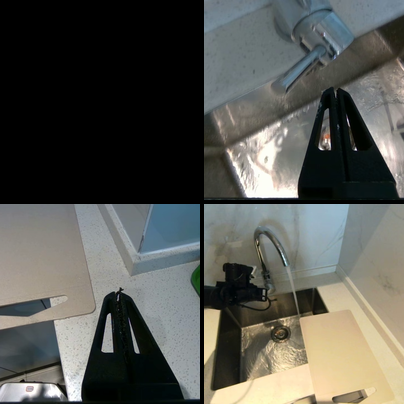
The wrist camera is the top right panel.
nearer to lens (the spot at pixel (255, 86) / the spot at pixel (295, 175)):
The spot at pixel (255, 86)
the spot at pixel (240, 49)-to-spot at pixel (398, 157) depth gap:
165 millimeters
distance camera to the spot at pixel (250, 165):
414 millimeters
estimated depth of the spot at pixel (385, 89):
426 millimeters
3D dist the spot at pixel (393, 110) to the spot at pixel (250, 165):
355 millimeters
